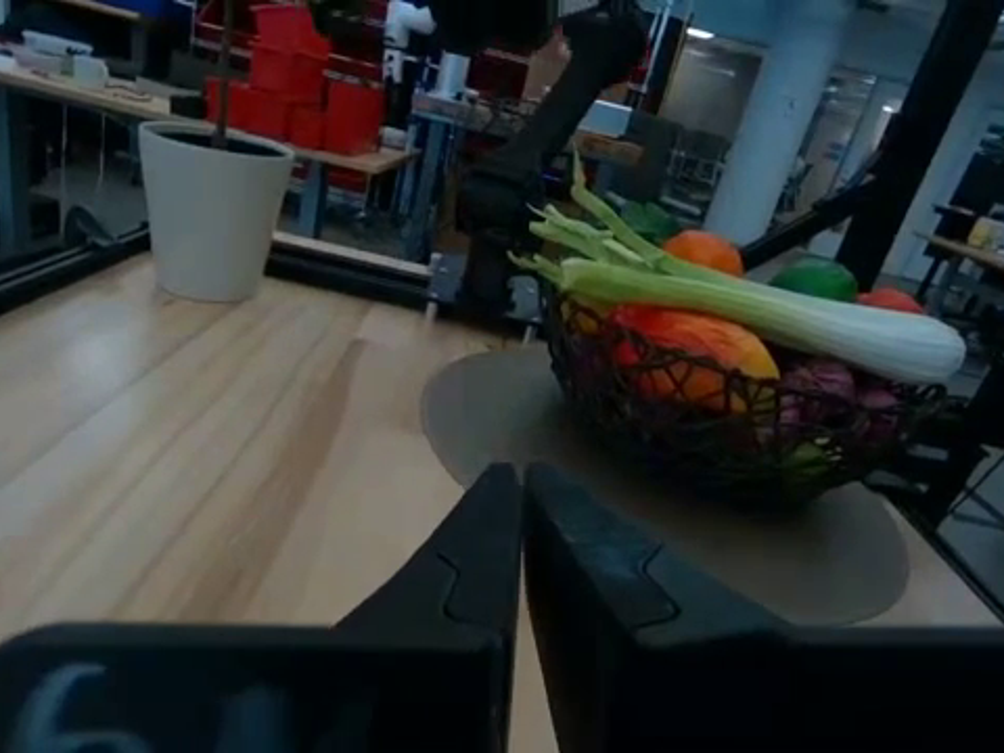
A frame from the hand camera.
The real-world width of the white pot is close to 108 mm.
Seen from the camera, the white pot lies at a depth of 578 mm.
